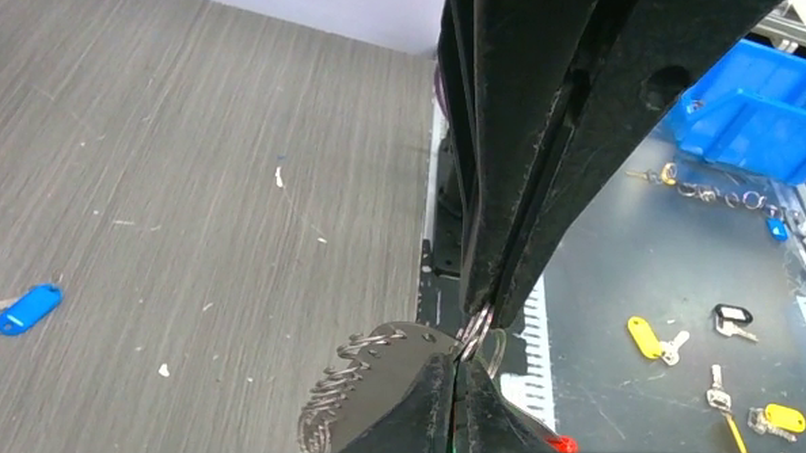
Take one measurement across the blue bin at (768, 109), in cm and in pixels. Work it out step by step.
Actual size ≈ 18.8 cm
Edges: (753, 174), (793, 56)
Apparent size = √((793 - 753)² + (174 - 56)²) = 125 px
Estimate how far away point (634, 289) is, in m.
0.64
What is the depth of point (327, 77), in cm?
70.8
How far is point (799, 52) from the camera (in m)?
1.24
